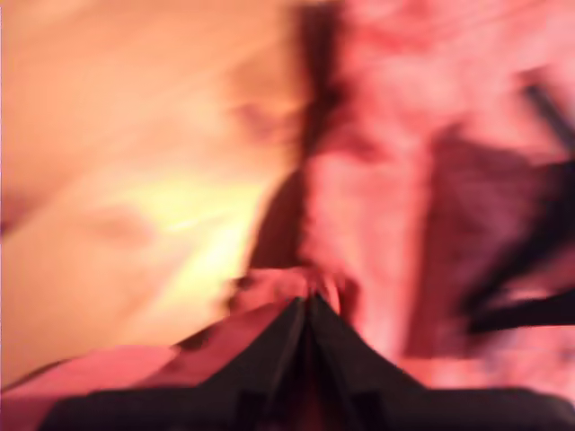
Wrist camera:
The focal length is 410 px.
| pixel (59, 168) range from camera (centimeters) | 13.1 |
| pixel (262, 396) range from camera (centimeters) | 7.1 |
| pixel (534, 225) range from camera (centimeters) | 17.1 |
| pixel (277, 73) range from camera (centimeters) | 17.3 |
